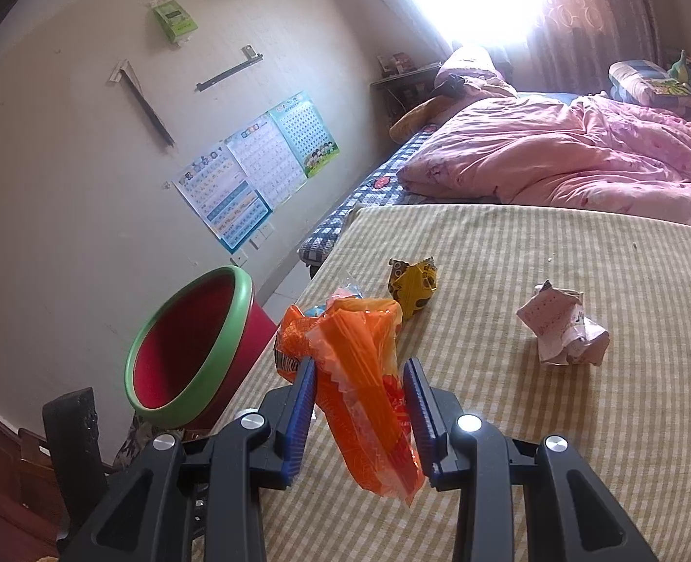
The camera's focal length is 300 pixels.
yellow wrapper (x, y) = (411, 285)
orange snack bag in frame = Y
farther from lens, the pink quilt located at (576, 159) or the surface at (446, 168) = surface at (446, 168)
more distant of the surface at (107, 307) / the crumpled pink-and-white paper = surface at (107, 307)
the surface at (142, 315) camera distance (inches) = 53.4
the surface at (108, 227)–the surface at (321, 243) distance (inches) = 44.8
